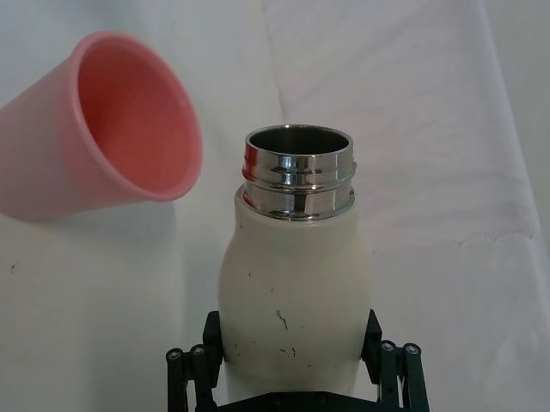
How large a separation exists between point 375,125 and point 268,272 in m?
0.406

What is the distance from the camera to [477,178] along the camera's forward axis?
422 millimetres

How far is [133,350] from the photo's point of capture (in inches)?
7.87

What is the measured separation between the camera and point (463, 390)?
433mm

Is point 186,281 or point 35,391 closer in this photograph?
point 35,391

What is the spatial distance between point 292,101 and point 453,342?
415mm

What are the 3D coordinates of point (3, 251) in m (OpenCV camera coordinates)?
(-0.123, 0.018, 0.150)

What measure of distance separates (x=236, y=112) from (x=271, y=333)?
0.315 meters

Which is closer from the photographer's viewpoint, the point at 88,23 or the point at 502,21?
the point at 88,23

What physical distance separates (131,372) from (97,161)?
14.2cm

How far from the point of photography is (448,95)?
17.13 inches

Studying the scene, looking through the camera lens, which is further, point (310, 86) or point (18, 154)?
point (310, 86)

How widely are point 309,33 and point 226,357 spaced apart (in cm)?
50.9

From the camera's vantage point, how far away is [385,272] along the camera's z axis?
0.474m

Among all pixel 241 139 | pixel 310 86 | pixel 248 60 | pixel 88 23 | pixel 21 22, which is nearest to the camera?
pixel 21 22

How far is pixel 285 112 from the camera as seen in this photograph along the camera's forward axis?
54.4 cm

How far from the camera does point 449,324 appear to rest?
0.439 metres

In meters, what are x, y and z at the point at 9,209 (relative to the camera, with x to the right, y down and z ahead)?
(-0.120, -0.001, 0.150)

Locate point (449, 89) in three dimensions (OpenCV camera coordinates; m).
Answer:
(0.222, -0.158, 0.434)

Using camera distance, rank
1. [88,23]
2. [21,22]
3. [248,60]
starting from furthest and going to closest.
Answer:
[248,60], [88,23], [21,22]

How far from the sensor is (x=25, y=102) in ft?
0.396

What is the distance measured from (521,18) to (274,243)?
556 millimetres

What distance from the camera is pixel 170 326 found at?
0.759 ft
